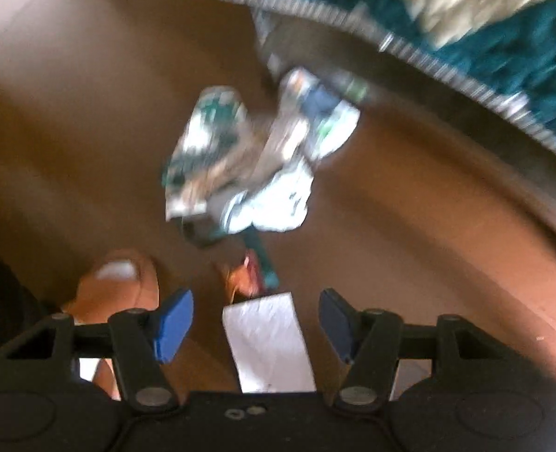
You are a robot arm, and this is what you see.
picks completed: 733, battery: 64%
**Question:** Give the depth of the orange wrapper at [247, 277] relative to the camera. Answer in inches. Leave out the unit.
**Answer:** 16.9

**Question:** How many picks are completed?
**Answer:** 733 picks are completed.

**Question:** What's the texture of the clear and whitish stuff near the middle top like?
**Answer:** It looks crumpled and shiny, like creased plastic.

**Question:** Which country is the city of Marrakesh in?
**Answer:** Marrakesh is in Morocco.

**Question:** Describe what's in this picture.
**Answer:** A gripper with two black fingers is over a brown surface with a crumpled clear and white plastic-looking piece, a small orange and teal item and a flat white rectangle, with teal material behind a greyish edge at the top right.

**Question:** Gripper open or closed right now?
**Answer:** It's open, with a gap between the two fingers.

